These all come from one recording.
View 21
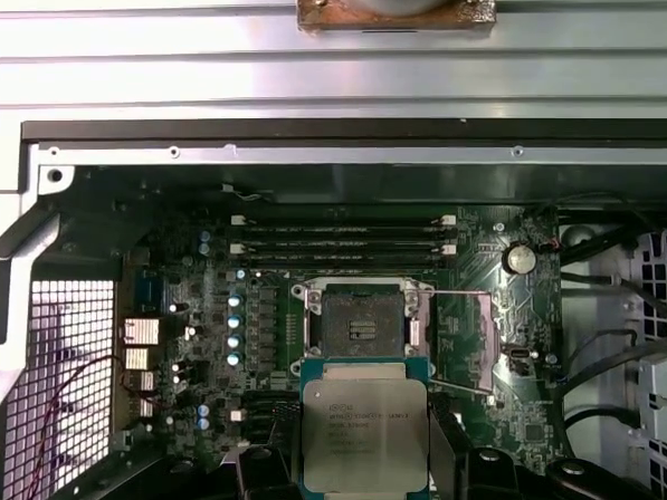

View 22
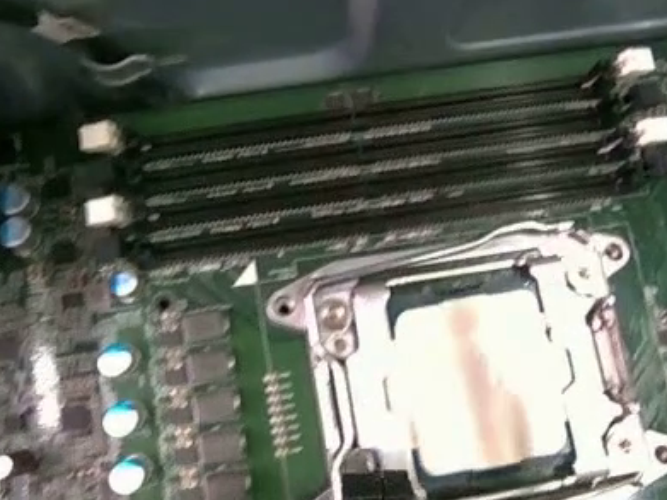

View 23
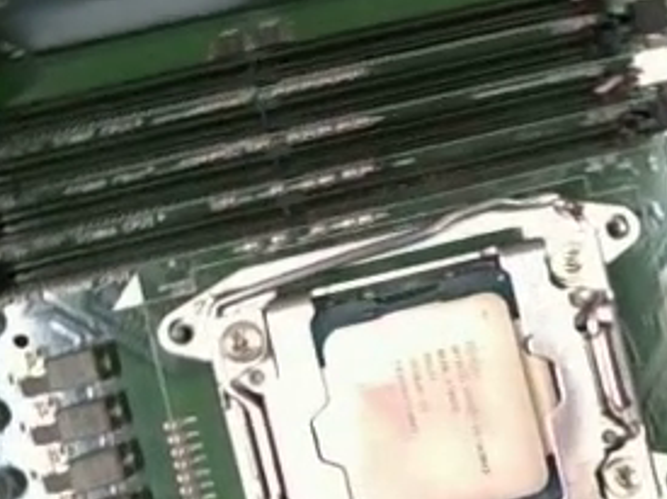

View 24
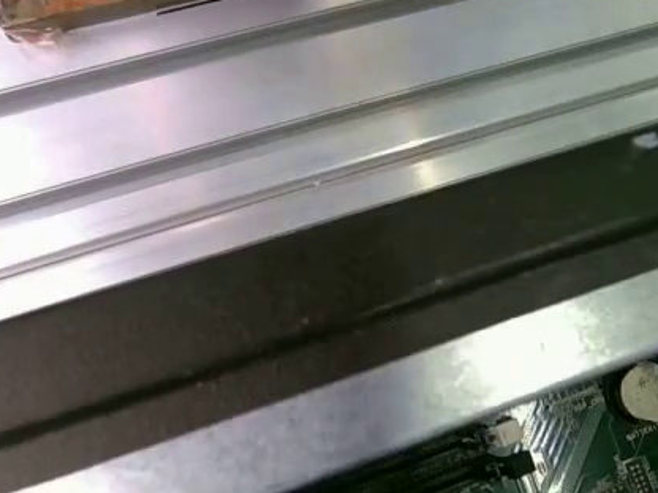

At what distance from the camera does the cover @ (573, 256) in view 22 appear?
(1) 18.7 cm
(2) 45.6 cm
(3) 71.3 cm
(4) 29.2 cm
(1)
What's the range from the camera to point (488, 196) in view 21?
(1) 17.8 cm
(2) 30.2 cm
(2)
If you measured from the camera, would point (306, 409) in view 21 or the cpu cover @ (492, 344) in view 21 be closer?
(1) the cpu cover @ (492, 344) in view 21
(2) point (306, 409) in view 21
(2)
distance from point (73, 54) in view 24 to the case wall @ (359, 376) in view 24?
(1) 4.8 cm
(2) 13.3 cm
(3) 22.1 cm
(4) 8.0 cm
(3)
